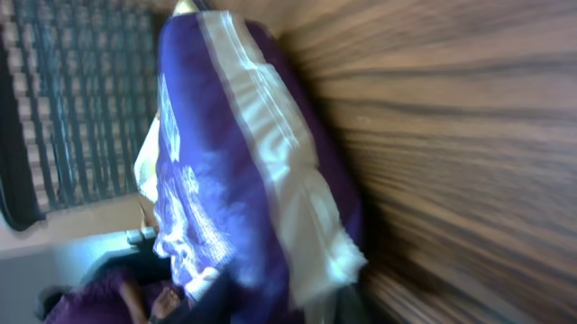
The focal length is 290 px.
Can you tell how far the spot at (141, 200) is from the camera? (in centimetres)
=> 90.2 centimeters
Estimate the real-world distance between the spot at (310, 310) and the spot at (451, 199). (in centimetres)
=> 4.5 centimeters
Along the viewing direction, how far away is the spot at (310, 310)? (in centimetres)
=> 7.3 centimeters
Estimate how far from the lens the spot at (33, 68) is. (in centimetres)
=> 44.1 centimeters
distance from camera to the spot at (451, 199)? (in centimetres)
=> 7.3 centimeters
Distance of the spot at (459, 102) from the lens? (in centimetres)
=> 6.8 centimeters
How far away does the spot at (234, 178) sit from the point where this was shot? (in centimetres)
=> 8.0 centimeters
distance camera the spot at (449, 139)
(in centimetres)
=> 7.1 centimeters
